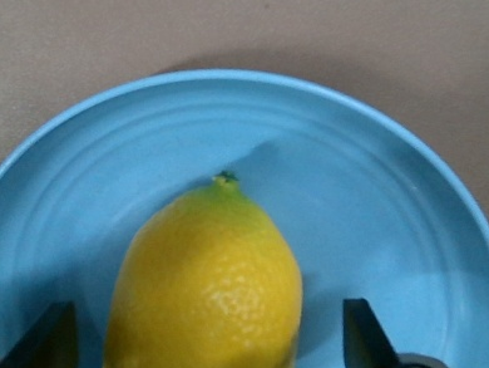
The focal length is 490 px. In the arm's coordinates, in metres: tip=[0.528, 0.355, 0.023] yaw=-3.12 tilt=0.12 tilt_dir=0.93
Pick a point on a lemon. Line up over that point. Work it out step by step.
Lemon: at (205, 318)
Going straight down, the gripper lands at: (210, 309)
Error right in the image: about 0.003 m
Error up in the image: about 0.019 m
Image right, in the arm's axes = (cos(yaw), sin(yaw)) = (cos(-3.12), sin(-3.12)) = (-1.000, -0.022)
Image up, in the arm's axes = (-sin(yaw), cos(yaw)) = (0.022, -1.000)
Move = error right * image right + error up * image up = 0.003 * (-1.000, -0.022) + 0.019 * (0.022, -1.000) = (-0.003, -0.019) m
Target = tip + move = (0.528, 0.355) + (-0.003, -0.019) = (0.525, 0.336) m
Length of the move = sqrt((-0.003)^2 + (-0.019)^2) = 0.019 m
Lined up before moving (within 0.02 m)? 0.019 < 0.02, so yes
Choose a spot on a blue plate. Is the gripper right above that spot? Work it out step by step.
Blue plate: at (380, 224)
Going straight down, the gripper lands at: (210, 309)
Error right in the image: about 0.058 m
Error up in the image: about 0.027 m
Image right, in the arm's axes = (cos(yaw), sin(yaw)) = (cos(-3.12), sin(-3.12)) = (-1.000, -0.022)
Image up, in the arm's axes = (-sin(yaw), cos(yaw)) = (0.022, -1.000)
Move = error right * image right + error up * image up = 0.058 * (-1.000, -0.022) + 0.027 * (0.022, -1.000) = (-0.057, -0.028) m
Target = tip + move = (0.528, 0.355) + (-0.057, -0.028) = (0.471, 0.327) m
Length of the move = sqrt((-0.057)^2 + (-0.028)^2) = 0.064 m
Lined up (within 0.02 m)? 0.064 >= 0.02, so no
